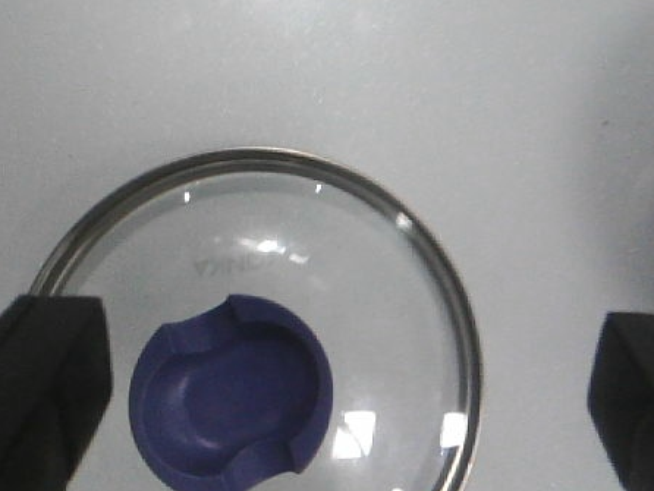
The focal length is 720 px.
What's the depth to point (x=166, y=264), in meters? The camera sees point (x=166, y=264) at a depth of 0.283 meters.
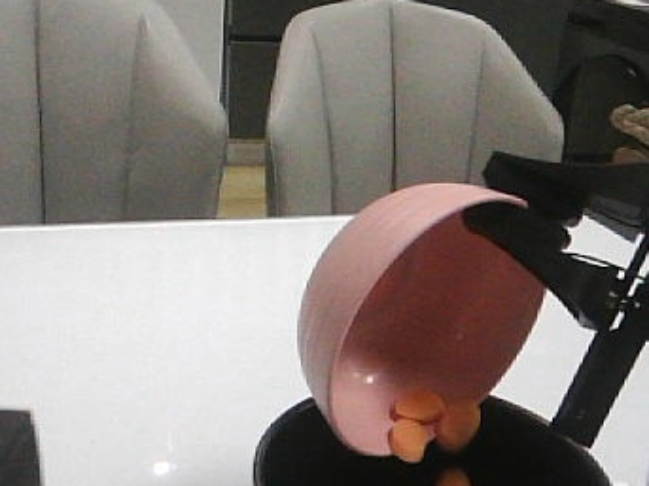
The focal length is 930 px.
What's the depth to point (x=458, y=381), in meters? The camera sees point (x=458, y=381) at a depth of 0.455 meters.
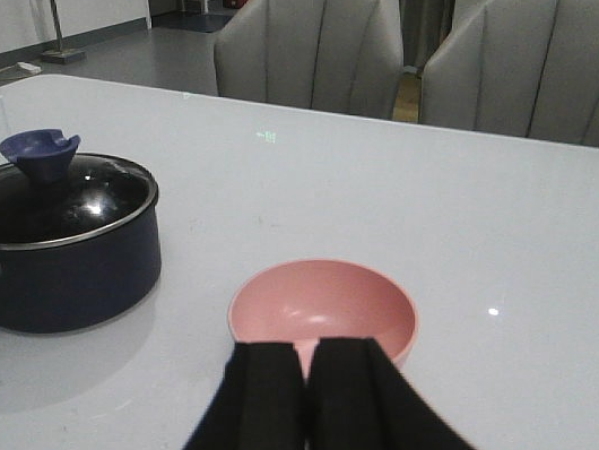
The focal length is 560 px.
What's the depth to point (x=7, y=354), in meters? The camera sees point (x=7, y=354) at a depth of 0.433 meters.
